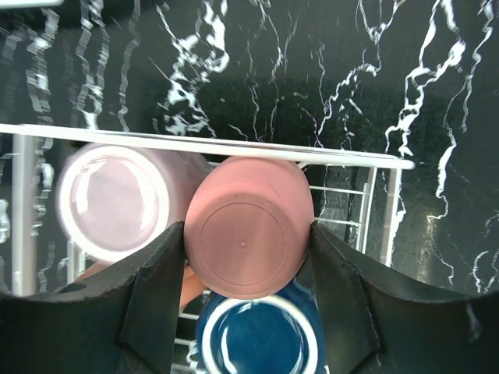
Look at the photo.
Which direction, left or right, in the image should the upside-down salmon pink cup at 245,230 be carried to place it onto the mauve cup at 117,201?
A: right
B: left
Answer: B: left
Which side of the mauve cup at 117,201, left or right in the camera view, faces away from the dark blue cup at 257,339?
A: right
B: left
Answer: B: left
